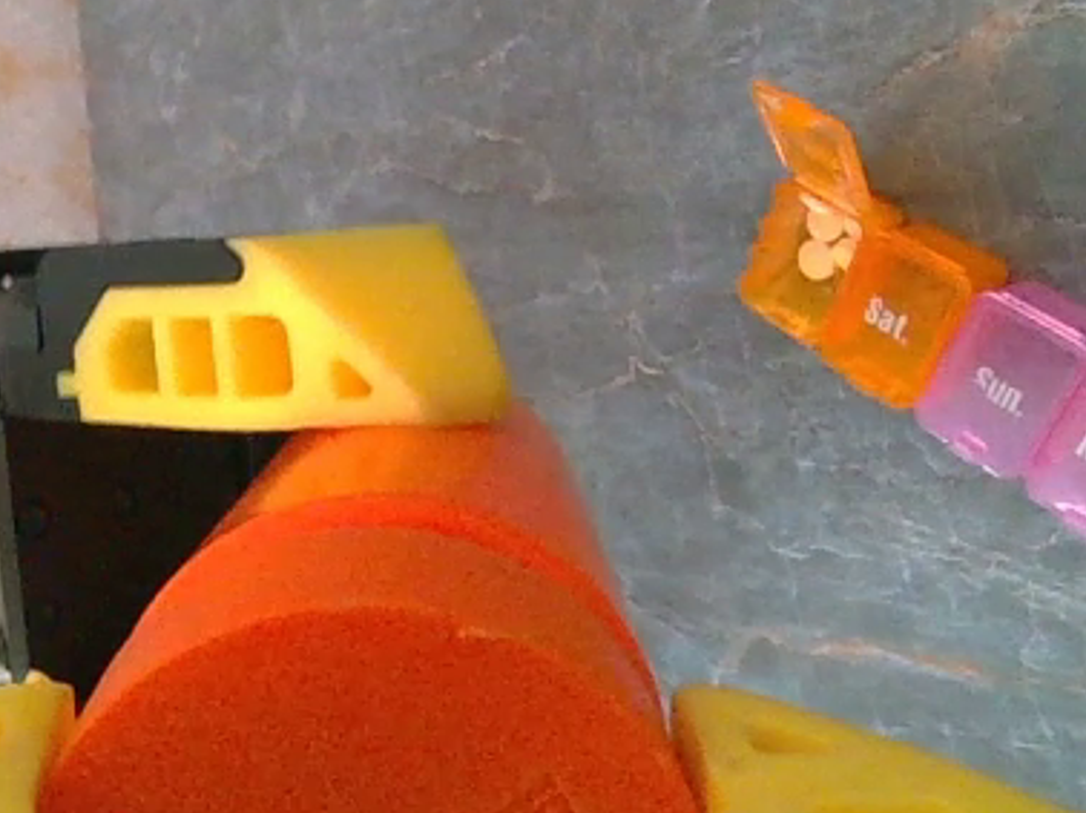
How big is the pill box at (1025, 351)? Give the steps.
True size ≈ 4.3 cm
Edge pixels: (952, 446), (1067, 299)
Size in the image = √((1067 - 952)² + (446 - 299)²) = 187 px
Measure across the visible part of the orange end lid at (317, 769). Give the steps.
True size ≈ 4.0 cm
Edge pixels: (53, 769), (676, 769)
Size in the image = 676 - 53 = 623 px
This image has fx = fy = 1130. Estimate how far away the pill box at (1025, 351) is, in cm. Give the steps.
Depth = focal length × true size / size in the image = 1130 × 4.3 / 187 = 26.0 cm
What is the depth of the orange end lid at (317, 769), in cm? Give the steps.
Depth = focal length × true size / size in the image = 1130 × 4.0 / 623 = 7.3 cm
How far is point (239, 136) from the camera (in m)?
0.55
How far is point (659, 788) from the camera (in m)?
0.07
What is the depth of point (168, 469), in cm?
19.3
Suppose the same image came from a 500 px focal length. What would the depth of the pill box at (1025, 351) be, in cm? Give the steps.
Depth = focal length × true size / size in the image = 500 × 4.3 / 187 = 11.5 cm
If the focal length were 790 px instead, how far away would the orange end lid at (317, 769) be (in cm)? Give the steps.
Depth = focal length × true size / size in the image = 790 × 4.0 / 623 = 5.1 cm
